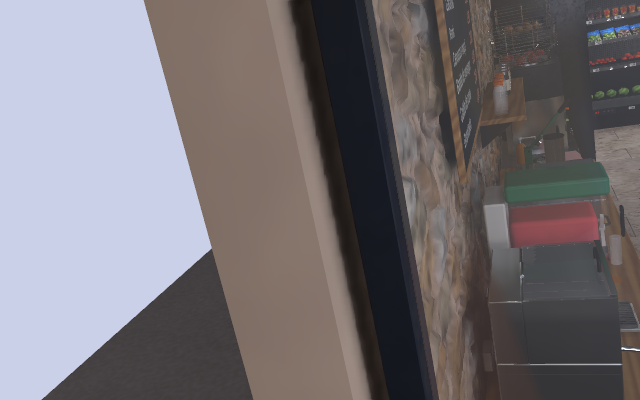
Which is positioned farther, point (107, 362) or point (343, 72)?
point (107, 362)

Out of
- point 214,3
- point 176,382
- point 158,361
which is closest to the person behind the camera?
point 214,3

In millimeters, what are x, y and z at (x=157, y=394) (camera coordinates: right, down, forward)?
(-1130, 1352, 4095)

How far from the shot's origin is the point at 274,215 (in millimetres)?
804

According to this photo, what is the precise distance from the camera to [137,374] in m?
4.412

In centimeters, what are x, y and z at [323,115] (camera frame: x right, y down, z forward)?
(0.5, -12.5, 86.8)

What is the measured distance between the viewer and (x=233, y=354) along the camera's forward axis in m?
4.406

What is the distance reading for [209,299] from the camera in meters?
5.448

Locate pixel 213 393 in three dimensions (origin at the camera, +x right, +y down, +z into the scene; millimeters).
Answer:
(-717, 1303, 3967)

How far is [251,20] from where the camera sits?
72.2cm

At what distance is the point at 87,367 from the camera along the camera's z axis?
467.4 centimetres

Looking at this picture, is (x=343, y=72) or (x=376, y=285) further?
(x=376, y=285)

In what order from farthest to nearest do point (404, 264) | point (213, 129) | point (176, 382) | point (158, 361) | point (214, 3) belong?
point (158, 361) → point (176, 382) → point (404, 264) → point (213, 129) → point (214, 3)

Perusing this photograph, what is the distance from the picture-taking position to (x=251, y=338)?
0.887 meters

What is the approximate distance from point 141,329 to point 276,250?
4.685 m

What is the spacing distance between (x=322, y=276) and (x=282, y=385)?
0.207 meters

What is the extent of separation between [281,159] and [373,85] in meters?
0.155

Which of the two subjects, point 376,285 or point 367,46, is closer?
point 367,46

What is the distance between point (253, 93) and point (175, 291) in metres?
5.319

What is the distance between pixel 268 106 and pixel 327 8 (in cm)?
14.5

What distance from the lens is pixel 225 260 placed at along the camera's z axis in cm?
85.3

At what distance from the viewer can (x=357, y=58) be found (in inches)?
29.89

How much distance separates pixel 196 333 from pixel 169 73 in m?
4.343
